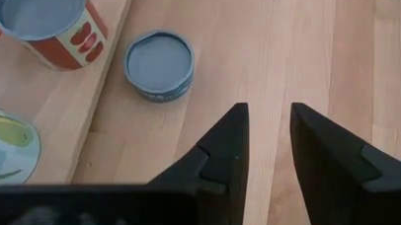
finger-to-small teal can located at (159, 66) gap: 211 millimetres.
